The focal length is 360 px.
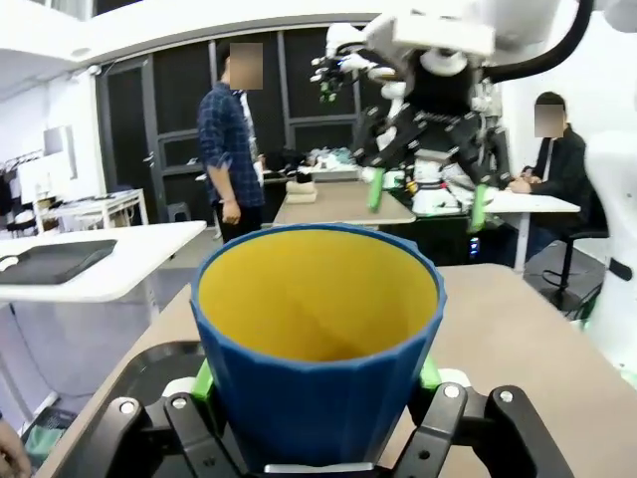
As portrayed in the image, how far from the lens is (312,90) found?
4148 mm

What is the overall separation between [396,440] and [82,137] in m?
5.461

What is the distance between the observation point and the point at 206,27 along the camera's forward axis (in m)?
3.516

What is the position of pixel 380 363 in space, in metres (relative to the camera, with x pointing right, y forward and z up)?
(0.014, 0.076, -0.026)

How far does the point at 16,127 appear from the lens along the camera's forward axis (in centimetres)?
395.0

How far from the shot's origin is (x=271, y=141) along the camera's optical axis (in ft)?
14.201

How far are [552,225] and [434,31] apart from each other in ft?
7.192

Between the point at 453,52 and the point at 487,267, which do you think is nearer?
the point at 453,52

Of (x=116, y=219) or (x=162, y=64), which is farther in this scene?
(x=162, y=64)

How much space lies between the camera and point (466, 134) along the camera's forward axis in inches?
12.04

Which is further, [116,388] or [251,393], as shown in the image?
[116,388]

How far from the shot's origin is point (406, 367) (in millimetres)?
84

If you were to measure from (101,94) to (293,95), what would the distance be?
9.087ft

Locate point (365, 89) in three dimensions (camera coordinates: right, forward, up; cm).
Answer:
(59.7, 417.3, 194.1)

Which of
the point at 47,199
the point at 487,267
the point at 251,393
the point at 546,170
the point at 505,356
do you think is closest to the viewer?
the point at 251,393

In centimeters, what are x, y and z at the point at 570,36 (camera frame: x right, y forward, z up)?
(26.2, 26.0, 21.7)

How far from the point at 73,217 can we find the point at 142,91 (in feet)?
6.689

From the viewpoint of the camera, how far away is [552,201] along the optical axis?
168.4cm

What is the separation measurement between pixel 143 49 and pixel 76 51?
0.929 metres

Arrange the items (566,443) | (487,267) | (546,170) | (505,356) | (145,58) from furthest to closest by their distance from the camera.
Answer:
(145,58) → (546,170) → (487,267) → (505,356) → (566,443)

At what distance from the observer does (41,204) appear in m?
3.262

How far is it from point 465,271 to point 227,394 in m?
0.595

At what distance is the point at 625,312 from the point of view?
425 millimetres
